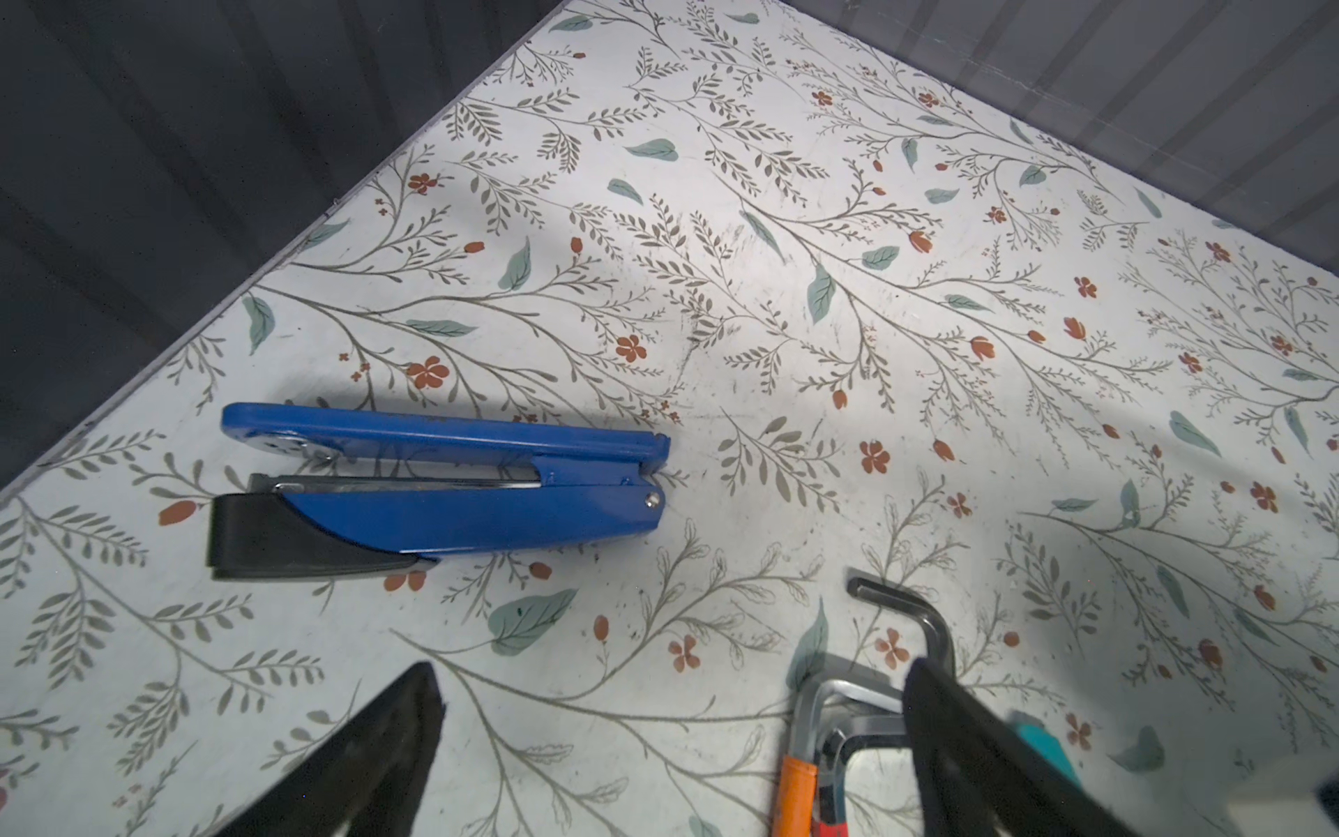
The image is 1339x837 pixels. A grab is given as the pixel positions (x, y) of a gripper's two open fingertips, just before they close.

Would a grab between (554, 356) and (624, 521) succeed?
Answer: No

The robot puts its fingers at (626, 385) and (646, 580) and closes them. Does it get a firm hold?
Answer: No

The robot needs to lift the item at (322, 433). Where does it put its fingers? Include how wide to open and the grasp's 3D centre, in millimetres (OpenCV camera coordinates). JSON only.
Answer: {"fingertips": [[404, 630], [475, 407]], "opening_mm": 80, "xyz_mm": [-86, 32, 178]}

